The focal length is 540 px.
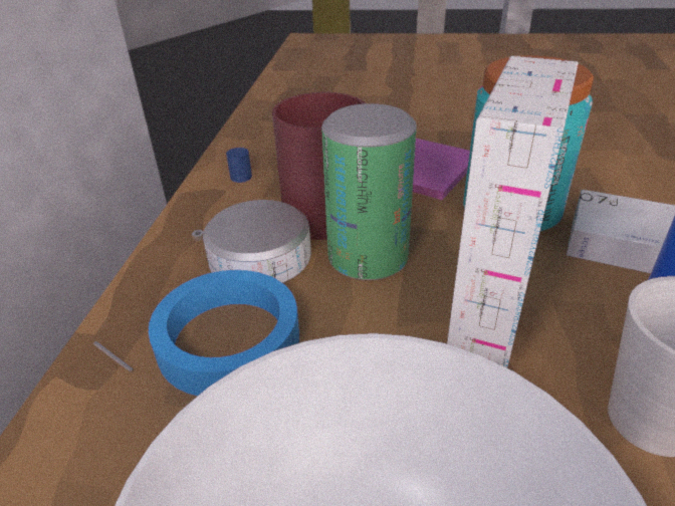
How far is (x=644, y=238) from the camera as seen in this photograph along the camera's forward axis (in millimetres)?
417

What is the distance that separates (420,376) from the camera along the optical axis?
0.274m

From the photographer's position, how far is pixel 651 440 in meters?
0.295

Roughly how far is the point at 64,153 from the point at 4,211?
6.69 inches

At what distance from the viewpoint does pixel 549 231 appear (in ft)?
1.556

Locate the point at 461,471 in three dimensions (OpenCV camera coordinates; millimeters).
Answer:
(61, 108, 269)

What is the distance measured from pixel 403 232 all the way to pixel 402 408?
161mm

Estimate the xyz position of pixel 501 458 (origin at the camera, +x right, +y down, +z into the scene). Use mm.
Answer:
(78, 98, 258)

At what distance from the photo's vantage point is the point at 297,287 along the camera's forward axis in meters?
0.423

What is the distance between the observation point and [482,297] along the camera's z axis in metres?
0.298

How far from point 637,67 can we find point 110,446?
0.844m

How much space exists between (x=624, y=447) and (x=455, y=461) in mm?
107

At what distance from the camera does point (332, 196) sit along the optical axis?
0.392m

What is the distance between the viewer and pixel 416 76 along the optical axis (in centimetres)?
80.0

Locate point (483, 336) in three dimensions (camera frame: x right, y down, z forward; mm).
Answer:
(84, 48, 314)

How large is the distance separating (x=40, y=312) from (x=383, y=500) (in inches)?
30.49

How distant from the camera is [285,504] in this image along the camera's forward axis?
26.8 cm

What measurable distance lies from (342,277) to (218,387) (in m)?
0.198
